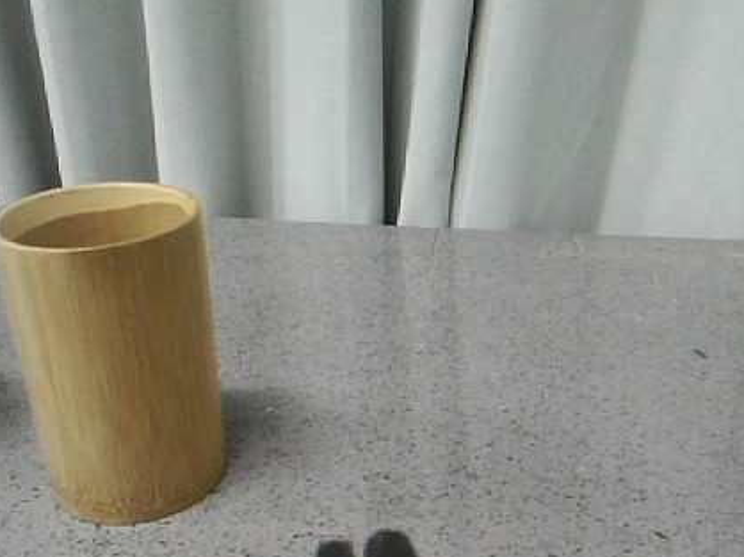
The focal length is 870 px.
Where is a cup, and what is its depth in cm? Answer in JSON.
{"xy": [100, 264], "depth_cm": 32.0}
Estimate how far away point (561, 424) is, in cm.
44.8
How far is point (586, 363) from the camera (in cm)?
50.4
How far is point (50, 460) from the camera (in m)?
0.383
